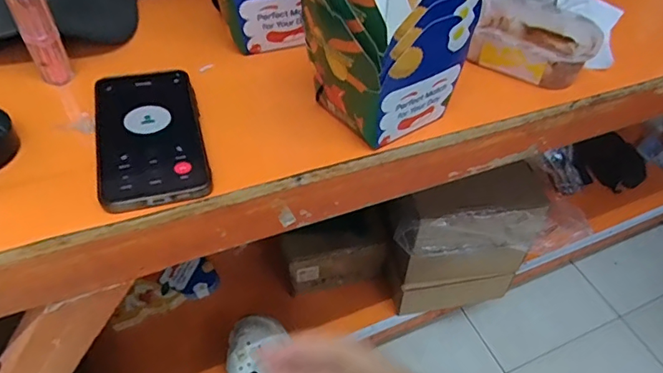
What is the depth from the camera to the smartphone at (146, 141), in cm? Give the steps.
Opposite edges: (152, 72), (151, 208)
Physical span across the line of sight ≈ 11.3 cm
Span in the image = √((152 − 151)² + (208 − 72)²) = 136 px
Focal length ≈ 500 px
Depth = focal length × physical span ÷ span in the image = 500 × 11.3 ÷ 136 = 41.5 cm
